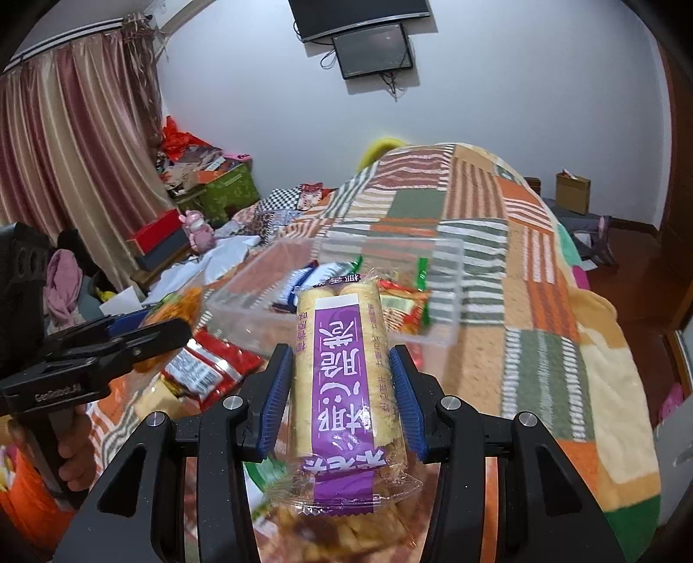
how much farther is the bin at pixel x=446, y=294 compared to the spot at pixel x=333, y=352
Reply in plain English. -> Seen from the camera, the bin at pixel x=446, y=294 lies further off than the spot at pixel x=333, y=352 by about 0.205 m.
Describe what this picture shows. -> A black gripper with blue pads holds a wrapped snack with a purple label over a bed in a cluttered bedroom, with a clear box of snacks behind it.
Which is farther from the spot the photo was taken from, the red snack packet at pixel x=208, y=368 or the spot at pixel x=398, y=262? Reply in plain English. -> Comparing the spot at pixel x=398, y=262 and the red snack packet at pixel x=208, y=368, the more distant object is the spot at pixel x=398, y=262.
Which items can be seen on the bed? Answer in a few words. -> Snack packets, a clear plastic box, a blanket
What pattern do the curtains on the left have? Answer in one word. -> Striped
